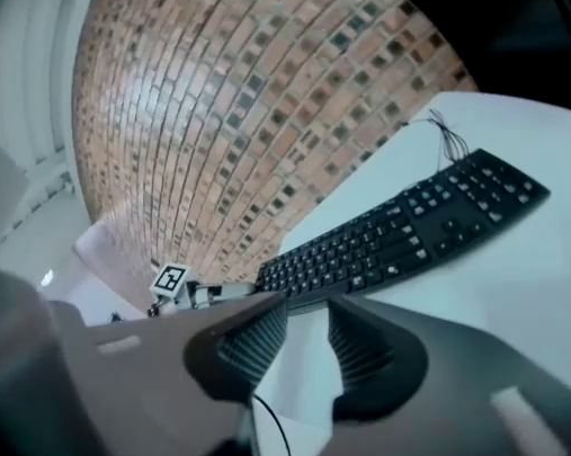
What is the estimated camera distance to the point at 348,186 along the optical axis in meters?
0.51

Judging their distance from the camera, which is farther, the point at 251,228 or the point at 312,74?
the point at 251,228

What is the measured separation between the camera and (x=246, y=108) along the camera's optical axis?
0.47 meters

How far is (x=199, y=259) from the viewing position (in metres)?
1.15

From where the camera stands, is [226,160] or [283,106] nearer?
[283,106]

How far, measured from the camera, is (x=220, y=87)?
1.426 feet

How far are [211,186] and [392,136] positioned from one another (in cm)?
71.6

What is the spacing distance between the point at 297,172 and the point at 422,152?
0.39m

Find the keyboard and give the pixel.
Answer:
(418, 228)

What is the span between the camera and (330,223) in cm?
47.9

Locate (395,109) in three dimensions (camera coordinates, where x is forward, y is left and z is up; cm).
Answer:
(36.3, -31.4, 34.2)

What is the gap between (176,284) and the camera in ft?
0.88

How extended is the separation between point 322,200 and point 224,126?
44.5cm

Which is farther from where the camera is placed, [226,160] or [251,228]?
[251,228]

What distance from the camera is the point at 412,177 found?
27.1 centimetres

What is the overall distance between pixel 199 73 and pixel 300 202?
0.59 meters

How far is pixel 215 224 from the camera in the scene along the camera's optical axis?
85.7 centimetres

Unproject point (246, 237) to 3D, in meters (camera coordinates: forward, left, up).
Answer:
(0.862, 0.200, -0.046)
